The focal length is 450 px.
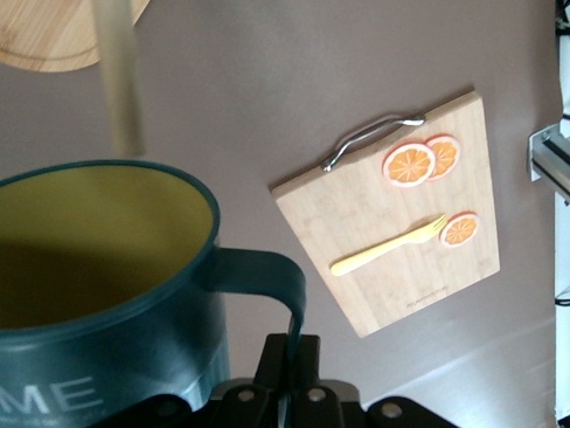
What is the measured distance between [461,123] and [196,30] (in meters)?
0.278

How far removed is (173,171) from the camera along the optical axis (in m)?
0.171

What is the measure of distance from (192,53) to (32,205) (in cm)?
23.6

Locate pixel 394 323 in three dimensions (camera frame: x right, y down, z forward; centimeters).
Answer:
(17.4, 17.4, 71.3)

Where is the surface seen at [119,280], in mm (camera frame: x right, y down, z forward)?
(-69, 27, 195)

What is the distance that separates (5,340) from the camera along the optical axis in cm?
11.1

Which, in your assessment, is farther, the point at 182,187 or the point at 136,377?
the point at 182,187

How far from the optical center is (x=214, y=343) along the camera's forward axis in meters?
0.152

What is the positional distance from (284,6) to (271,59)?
1.75 inches

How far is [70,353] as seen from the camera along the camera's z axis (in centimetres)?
11.4

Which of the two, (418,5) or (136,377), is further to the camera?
(418,5)

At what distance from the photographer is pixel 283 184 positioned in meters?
0.477

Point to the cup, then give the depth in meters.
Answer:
[83,330], 0.114 meters

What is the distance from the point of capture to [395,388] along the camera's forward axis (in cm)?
87.0

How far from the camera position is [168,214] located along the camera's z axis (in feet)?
0.569

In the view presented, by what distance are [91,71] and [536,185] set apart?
53.7cm

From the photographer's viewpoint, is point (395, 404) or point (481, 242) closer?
point (395, 404)

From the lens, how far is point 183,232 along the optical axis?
0.561ft
